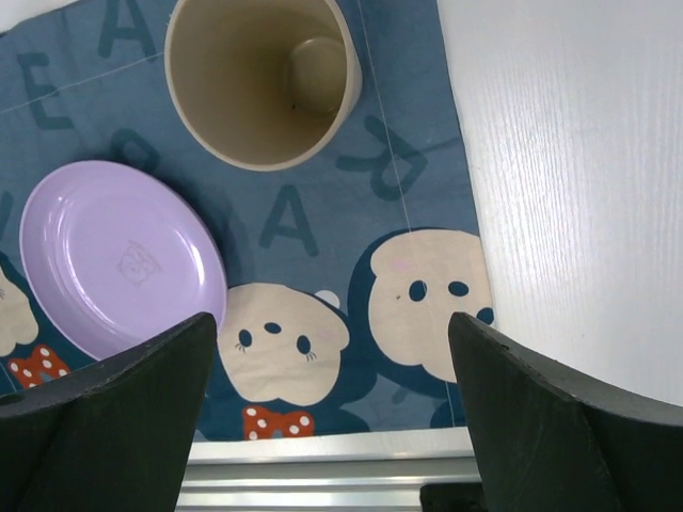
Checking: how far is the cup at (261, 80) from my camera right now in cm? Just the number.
26.7
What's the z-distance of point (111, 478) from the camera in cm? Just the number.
8.0
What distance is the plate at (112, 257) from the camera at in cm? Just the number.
38.1
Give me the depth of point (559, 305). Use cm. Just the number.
32.3
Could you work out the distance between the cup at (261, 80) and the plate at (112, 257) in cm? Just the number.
22.6
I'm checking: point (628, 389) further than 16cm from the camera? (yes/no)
yes
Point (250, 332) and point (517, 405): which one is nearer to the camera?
point (517, 405)
